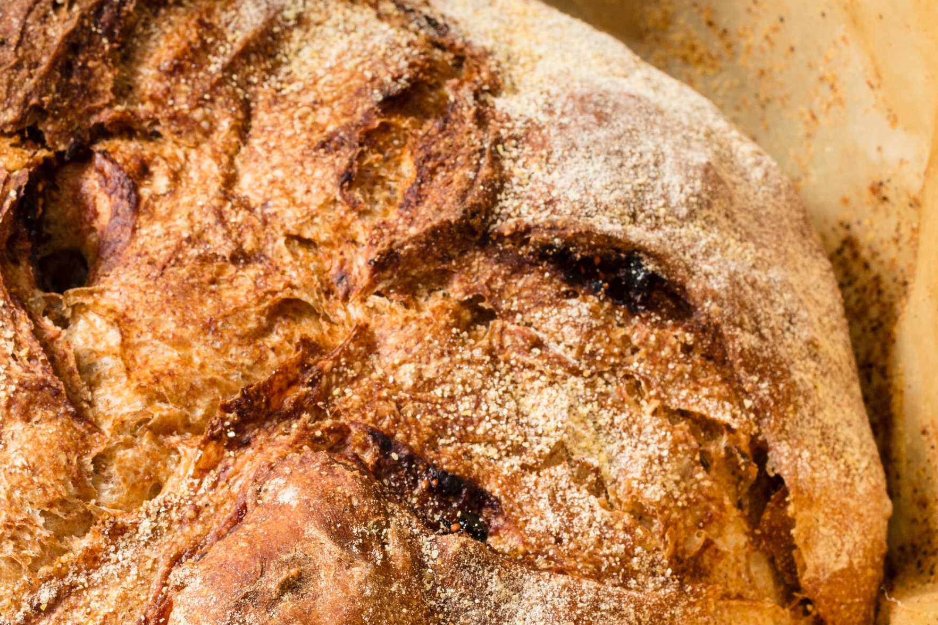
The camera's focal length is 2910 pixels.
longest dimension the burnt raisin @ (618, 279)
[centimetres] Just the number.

2.4

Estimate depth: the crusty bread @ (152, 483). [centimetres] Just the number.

41.8

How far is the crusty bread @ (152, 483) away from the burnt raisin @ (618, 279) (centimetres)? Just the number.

7.8

